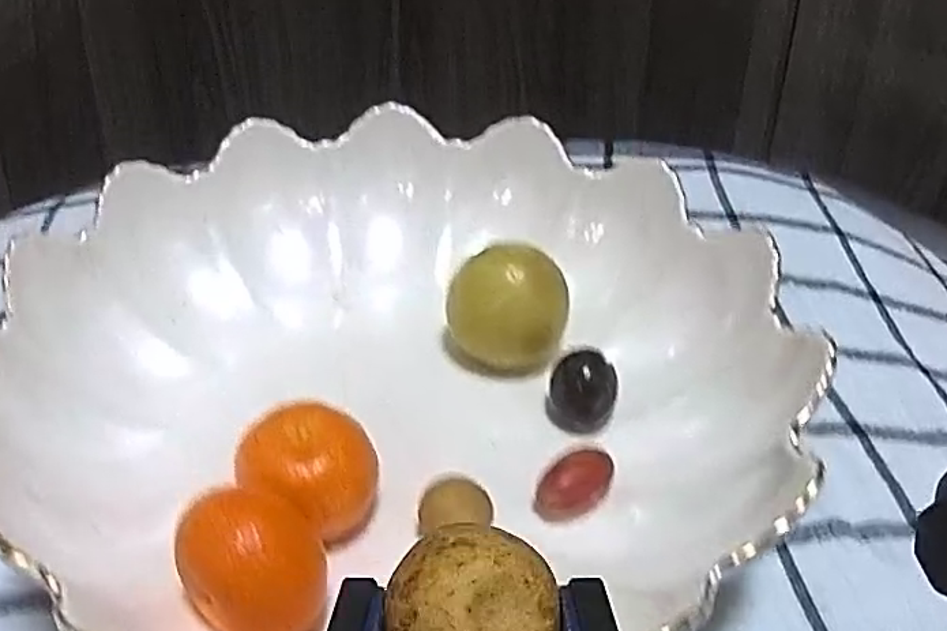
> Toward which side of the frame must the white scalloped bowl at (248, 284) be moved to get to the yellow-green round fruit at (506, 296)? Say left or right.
Right
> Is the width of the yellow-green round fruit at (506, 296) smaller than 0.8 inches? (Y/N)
N
